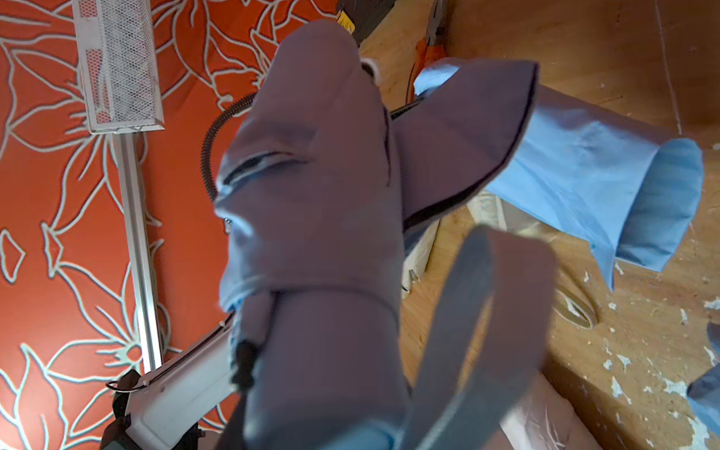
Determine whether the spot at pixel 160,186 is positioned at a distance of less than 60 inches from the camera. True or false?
true
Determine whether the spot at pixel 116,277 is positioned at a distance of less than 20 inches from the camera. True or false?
false
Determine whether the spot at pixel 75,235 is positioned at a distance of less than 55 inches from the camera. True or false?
true
